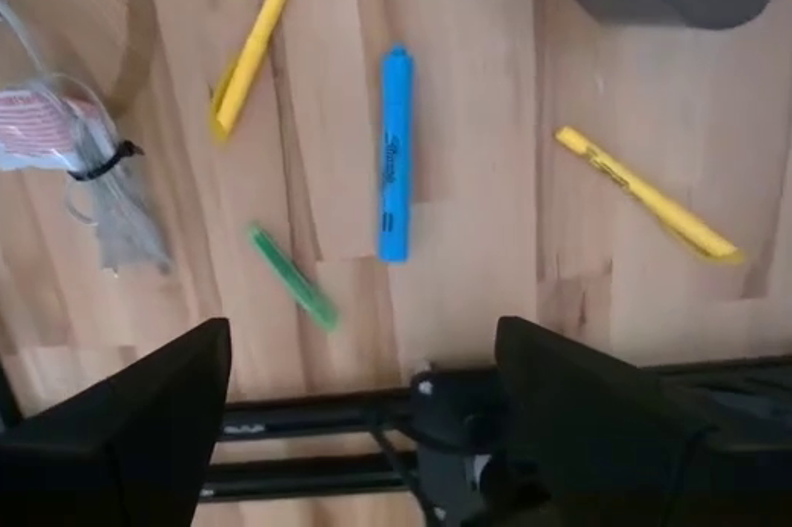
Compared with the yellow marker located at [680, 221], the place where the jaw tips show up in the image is lower.
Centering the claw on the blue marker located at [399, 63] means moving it 1.2 in right and 2.5 in up.
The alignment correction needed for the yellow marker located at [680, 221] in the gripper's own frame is 7.8 in right and 0.9 in down.
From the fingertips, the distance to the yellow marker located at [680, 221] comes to 10.6 in.
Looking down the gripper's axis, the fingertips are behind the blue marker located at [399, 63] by 7.5 in.
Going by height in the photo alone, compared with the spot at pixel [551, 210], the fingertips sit lower.
